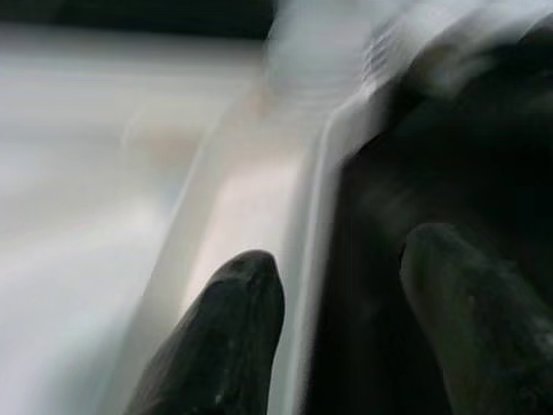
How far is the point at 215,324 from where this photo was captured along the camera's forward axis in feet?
0.230

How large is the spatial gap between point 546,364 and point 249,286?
46mm

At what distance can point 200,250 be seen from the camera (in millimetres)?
185

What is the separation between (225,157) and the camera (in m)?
0.214

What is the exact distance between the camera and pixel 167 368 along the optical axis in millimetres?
64

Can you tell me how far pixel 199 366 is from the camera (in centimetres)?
6.3

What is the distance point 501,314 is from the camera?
0.066m

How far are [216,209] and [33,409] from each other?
9.5 cm

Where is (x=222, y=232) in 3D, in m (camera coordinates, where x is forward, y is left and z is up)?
(0.190, 0.022, -0.010)

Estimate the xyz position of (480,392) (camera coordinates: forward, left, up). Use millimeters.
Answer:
(67, -30, -27)

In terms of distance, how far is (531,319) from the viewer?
6.3 centimetres

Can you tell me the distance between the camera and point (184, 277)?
176 mm

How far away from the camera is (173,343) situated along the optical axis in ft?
0.226

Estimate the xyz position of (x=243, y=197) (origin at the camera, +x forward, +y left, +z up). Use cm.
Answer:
(20.2, 1.4, 0.5)
